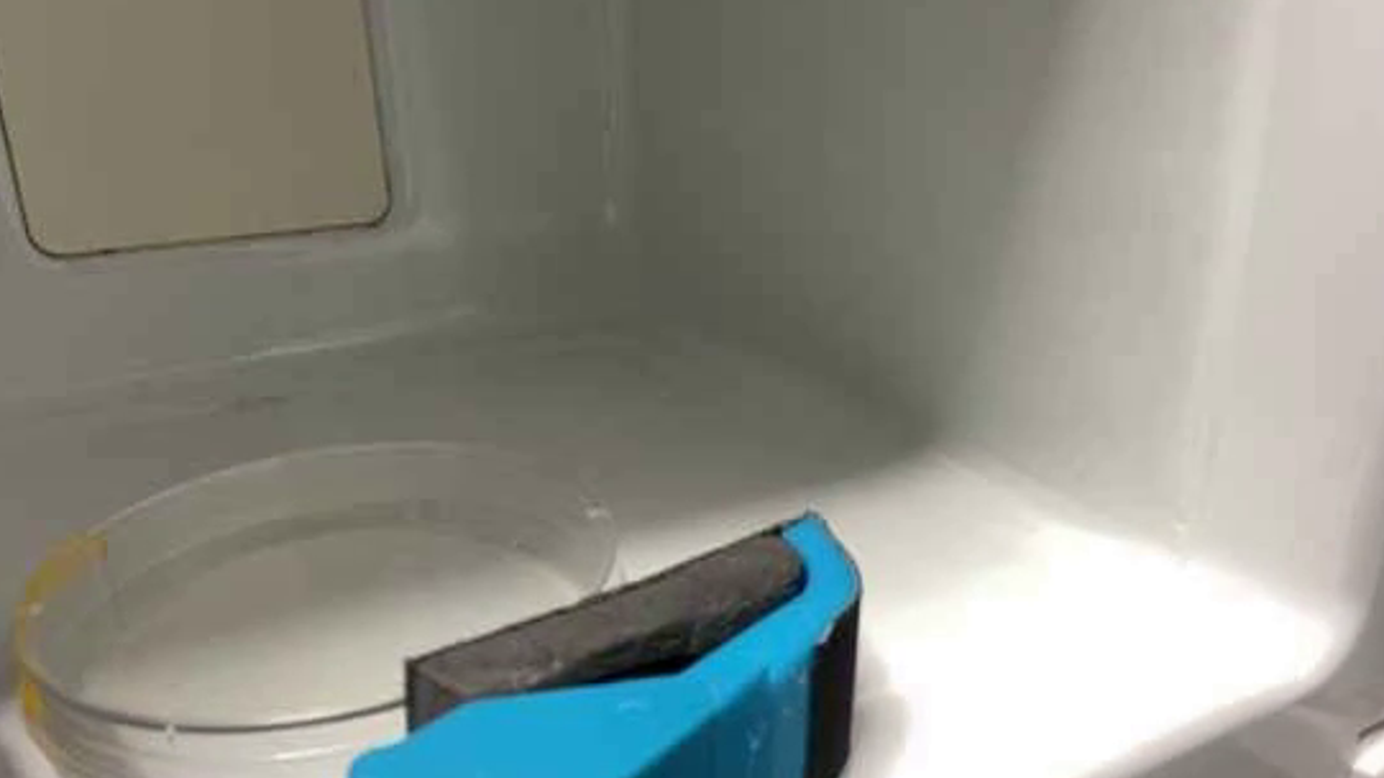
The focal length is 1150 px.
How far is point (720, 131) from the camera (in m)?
0.307
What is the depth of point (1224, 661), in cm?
18.3
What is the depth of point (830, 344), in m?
0.283
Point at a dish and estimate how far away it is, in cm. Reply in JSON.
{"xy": [246, 566], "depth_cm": 22.3}
